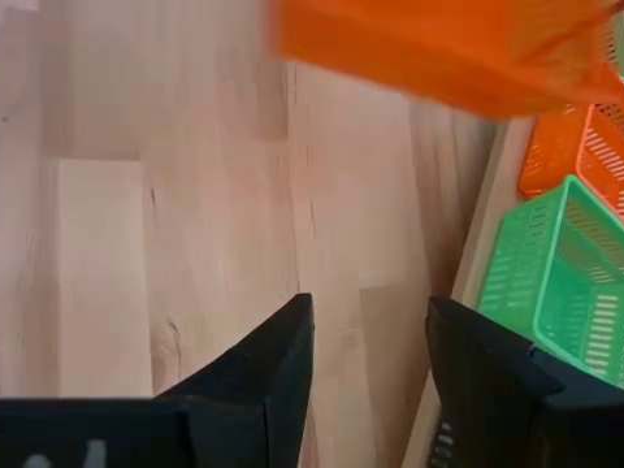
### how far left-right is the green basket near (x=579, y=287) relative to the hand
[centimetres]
right by 19.9

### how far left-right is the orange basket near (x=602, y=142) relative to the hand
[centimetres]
right by 22.6

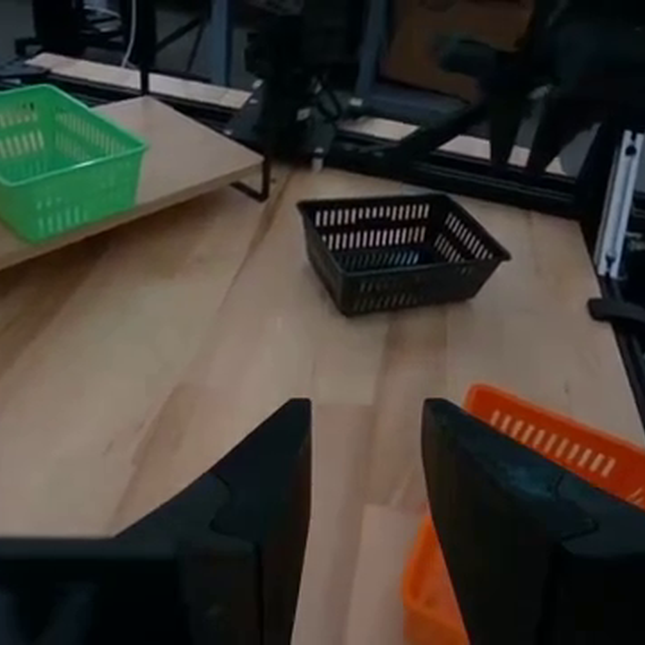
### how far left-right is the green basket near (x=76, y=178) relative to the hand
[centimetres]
left by 18.7

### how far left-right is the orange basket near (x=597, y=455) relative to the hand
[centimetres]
right by 15.4

